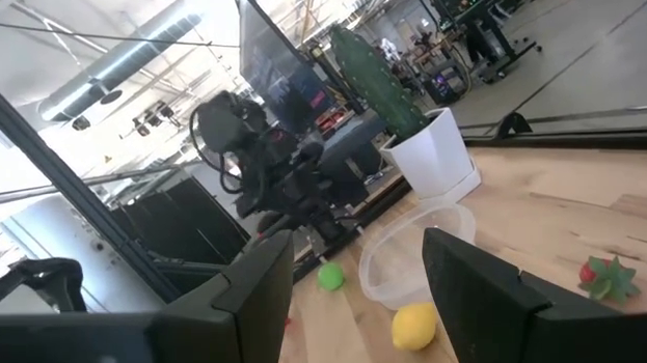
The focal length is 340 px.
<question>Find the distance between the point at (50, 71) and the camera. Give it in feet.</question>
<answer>approximately 11.6 feet</answer>
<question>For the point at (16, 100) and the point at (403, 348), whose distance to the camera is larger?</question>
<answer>the point at (16, 100)</answer>
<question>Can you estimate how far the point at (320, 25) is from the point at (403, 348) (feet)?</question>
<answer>approximately 16.9 feet</answer>
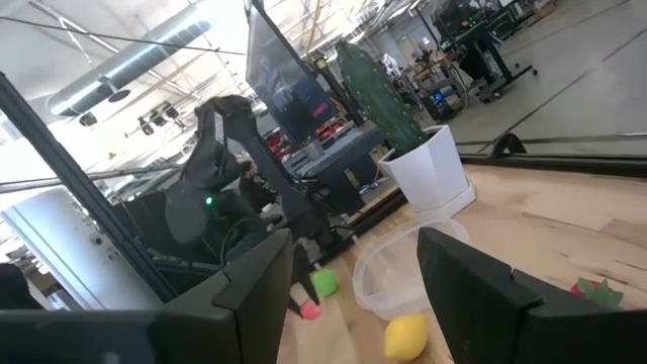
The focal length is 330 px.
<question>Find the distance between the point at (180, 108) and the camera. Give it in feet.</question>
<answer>approximately 15.9 feet</answer>
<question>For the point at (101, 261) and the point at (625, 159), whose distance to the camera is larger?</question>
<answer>the point at (101, 261)</answer>
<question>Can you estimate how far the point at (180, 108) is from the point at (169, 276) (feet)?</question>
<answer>approximately 15.3 feet</answer>
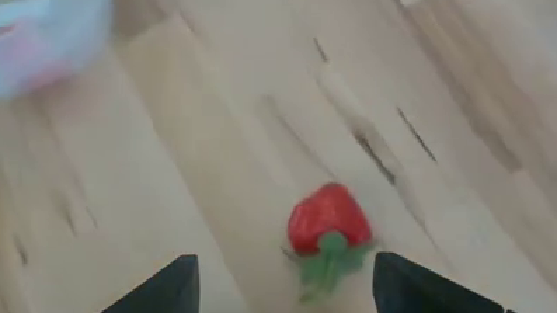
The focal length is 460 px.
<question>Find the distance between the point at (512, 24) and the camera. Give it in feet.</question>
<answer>approximately 0.7 feet</answer>
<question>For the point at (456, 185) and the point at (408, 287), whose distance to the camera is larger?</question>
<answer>the point at (456, 185)</answer>
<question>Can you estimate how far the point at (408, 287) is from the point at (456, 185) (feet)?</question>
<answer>approximately 0.4 feet</answer>
